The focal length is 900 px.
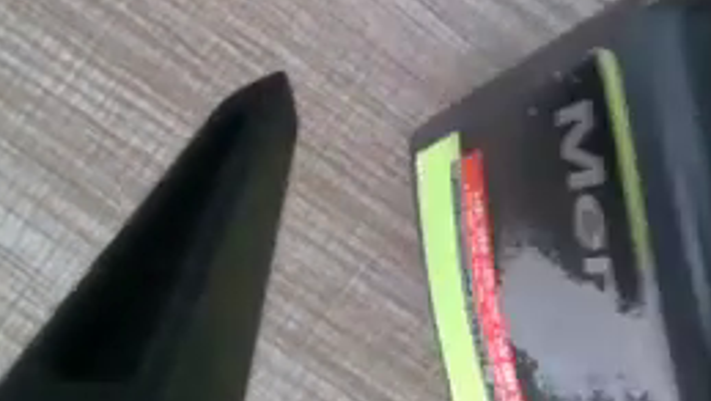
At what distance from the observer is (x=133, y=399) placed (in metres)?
0.084

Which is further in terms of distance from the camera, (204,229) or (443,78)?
(443,78)

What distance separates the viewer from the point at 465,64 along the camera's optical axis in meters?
0.174

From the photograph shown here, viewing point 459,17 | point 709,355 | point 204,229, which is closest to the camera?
point 709,355

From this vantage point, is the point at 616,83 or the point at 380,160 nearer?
the point at 616,83

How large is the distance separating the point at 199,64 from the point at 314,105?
0.023 meters

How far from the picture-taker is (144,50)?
176 millimetres

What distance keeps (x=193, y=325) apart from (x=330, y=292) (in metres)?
0.089

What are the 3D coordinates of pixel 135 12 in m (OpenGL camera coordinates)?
(-0.040, 0.036, -0.175)

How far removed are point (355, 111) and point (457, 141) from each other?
0.051m

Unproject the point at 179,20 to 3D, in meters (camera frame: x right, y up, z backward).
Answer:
(-0.032, 0.034, -0.175)

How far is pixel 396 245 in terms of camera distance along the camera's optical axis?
7.07 inches

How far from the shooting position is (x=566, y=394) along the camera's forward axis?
104 millimetres

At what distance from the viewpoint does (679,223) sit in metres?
0.078

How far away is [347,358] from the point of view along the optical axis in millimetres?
183

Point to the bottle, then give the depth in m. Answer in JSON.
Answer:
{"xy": [572, 287], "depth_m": 0.098}

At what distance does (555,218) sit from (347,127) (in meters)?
0.083

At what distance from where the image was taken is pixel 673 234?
0.258 feet
